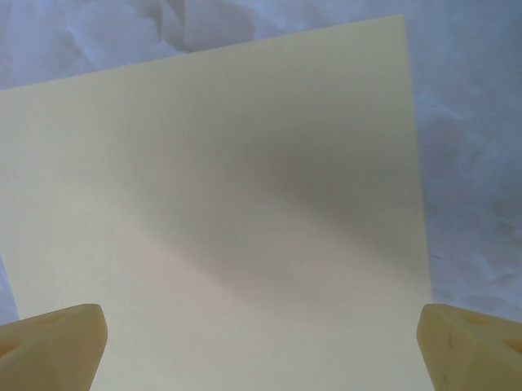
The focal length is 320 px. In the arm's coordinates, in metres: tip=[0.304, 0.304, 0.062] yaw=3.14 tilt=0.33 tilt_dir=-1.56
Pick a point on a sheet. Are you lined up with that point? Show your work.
Sheet: pixel (220, 195)
Spot straight below the gripper: (262, 264)
Offset right in the picture ≈ -0.018 m
Offset up in the picture ≈ 0.031 m
Picture right, in the arm's axes = (cos(yaw), sin(yaw)) = (cos(3.14), sin(3.14)) = (-1.000, 0.002)
Picture up, in the arm's axes = (-sin(yaw), cos(yaw)) = (-0.002, -1.000)
Move = offset right × picture right + offset up × picture up = -0.018 × (-1.000, 0.002) + 0.031 × (-0.002, -1.000) = (0.018, -0.031) m
Goal = tip + move = (0.304, 0.304) + (0.018, -0.031) = (0.322, 0.273) m
Length of the move = √(0.018² + (-0.031)²) = 0.036 m
Lined up (within 0.02 m)? 0.036 ≥ 0.02, so no
